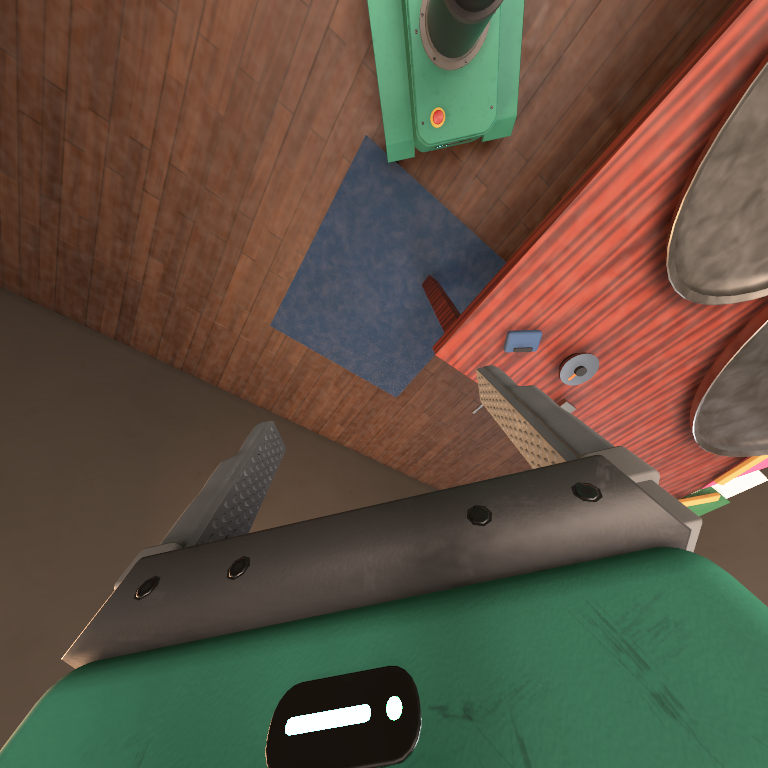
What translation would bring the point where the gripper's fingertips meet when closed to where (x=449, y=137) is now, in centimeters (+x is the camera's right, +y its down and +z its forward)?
(21.9, -82.3, 76.5)

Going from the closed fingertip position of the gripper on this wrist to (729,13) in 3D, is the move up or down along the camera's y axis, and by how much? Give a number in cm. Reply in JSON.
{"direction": "up", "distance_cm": 63.9}

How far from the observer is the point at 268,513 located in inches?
54.52

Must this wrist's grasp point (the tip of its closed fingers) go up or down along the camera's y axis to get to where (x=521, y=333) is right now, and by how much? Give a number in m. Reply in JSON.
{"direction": "up", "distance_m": 0.146}

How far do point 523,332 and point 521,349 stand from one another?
0.045 metres

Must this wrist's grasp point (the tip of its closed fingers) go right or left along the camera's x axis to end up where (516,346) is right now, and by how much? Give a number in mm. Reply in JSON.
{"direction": "right", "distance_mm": 359}

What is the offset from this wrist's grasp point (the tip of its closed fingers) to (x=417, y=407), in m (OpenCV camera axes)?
(0.225, 0.141, 1.695)

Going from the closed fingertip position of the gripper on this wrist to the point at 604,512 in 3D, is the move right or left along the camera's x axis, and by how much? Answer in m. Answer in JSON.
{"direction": "right", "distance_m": 0.043}

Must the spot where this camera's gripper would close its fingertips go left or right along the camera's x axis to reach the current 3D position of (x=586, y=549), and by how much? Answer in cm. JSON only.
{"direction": "right", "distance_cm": 3.6}

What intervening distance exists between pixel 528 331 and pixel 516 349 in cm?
5.4

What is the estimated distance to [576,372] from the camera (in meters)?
0.751

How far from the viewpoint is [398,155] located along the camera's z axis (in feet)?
3.441

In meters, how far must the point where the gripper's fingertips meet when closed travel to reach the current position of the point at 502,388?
0.065

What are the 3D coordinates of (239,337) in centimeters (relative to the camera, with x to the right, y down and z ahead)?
(-80.5, -25.9, 155.6)

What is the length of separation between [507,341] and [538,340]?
0.080 meters

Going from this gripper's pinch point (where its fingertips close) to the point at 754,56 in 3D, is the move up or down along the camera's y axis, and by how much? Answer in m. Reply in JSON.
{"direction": "up", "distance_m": 0.571}

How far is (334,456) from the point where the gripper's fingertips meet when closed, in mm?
1852

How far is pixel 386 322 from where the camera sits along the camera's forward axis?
150.1 cm

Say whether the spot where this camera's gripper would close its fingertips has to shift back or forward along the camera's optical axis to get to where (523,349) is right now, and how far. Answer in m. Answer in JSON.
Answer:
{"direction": "forward", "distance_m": 0.594}

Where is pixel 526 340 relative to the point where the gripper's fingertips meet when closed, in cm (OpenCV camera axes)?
(38.1, -13.0, 58.8)
